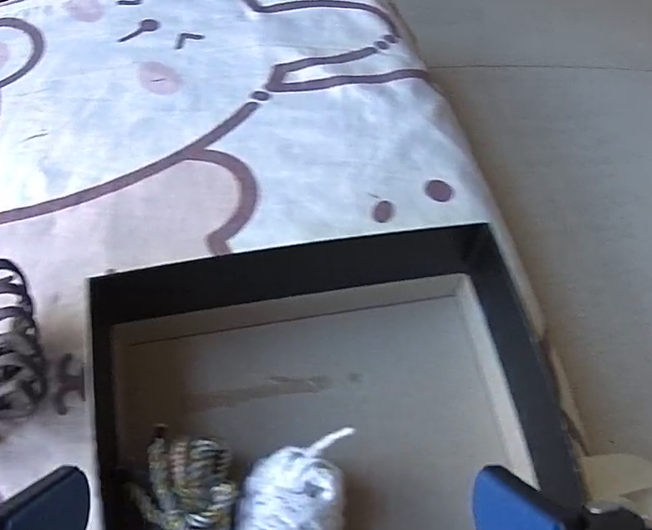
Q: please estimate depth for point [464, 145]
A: 45.9 centimetres
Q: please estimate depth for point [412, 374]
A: 33.1 centimetres
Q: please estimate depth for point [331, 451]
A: 30.3 centimetres
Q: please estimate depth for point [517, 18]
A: 86.0 centimetres
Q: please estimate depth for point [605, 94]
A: 77.3 centimetres
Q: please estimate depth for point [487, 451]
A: 30.9 centimetres
